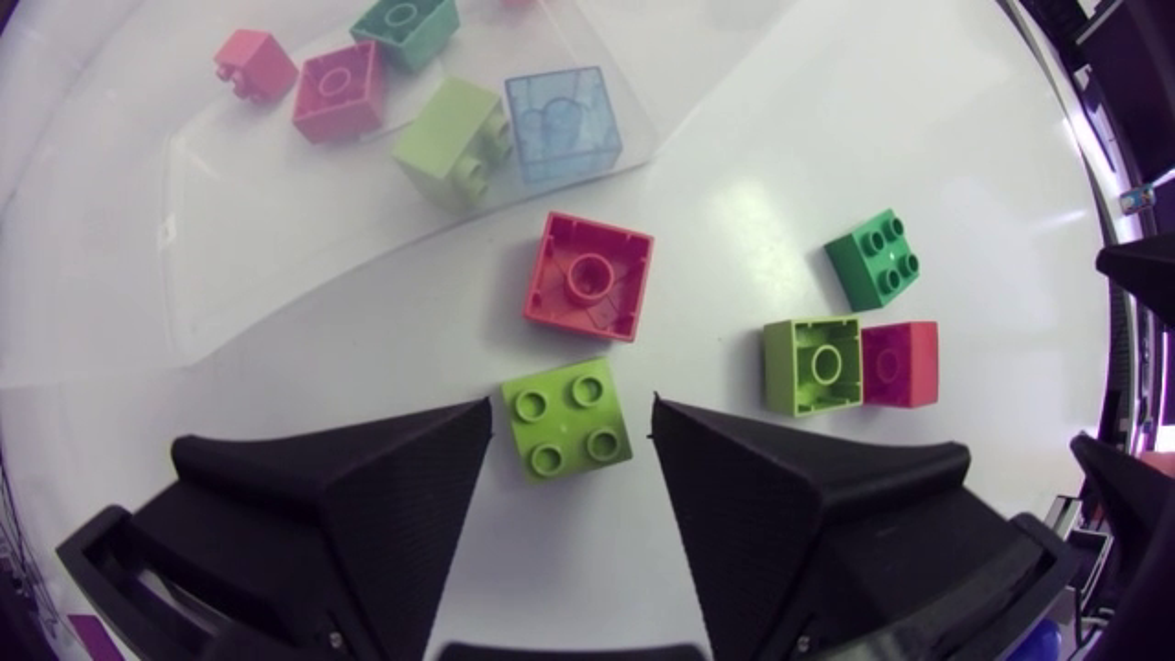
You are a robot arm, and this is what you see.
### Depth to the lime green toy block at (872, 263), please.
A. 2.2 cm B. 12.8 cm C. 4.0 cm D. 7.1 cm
B

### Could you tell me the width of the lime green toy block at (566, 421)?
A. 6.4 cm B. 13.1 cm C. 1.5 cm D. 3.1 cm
D

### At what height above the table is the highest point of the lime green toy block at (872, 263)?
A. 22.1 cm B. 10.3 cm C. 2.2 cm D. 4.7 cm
C

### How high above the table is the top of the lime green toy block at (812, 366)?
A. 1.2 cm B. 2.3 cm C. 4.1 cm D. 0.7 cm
B

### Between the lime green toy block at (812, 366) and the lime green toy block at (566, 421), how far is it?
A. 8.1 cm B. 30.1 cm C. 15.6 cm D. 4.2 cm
A

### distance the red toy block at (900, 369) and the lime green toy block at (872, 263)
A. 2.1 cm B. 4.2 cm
B

